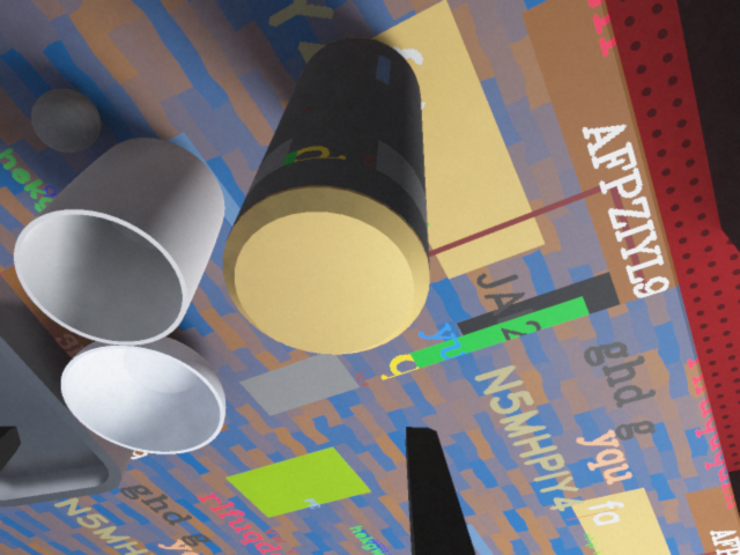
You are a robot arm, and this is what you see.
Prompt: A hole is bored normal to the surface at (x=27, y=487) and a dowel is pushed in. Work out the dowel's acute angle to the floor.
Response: 0°

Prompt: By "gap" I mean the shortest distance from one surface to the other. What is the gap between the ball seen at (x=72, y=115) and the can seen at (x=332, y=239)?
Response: 8.6 centimeters

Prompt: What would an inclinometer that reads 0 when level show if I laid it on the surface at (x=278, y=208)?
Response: 45°

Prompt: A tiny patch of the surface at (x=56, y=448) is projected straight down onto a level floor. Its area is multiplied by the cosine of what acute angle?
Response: 0°

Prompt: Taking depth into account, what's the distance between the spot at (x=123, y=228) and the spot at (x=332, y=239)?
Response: 19.7 centimeters

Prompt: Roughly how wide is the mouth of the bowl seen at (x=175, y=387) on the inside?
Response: 8.7 centimeters

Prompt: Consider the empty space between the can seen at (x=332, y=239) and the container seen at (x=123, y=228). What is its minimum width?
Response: 5.1 centimeters

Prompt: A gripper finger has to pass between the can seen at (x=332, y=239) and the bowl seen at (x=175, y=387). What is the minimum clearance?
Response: 13.5 centimeters

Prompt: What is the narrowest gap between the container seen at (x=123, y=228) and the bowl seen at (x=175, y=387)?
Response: 3.9 centimeters

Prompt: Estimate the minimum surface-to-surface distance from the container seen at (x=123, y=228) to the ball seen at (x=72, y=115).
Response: 0.6 centimeters

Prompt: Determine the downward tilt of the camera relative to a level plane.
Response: 53°

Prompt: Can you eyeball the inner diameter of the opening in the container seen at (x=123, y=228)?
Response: 6.4 centimeters

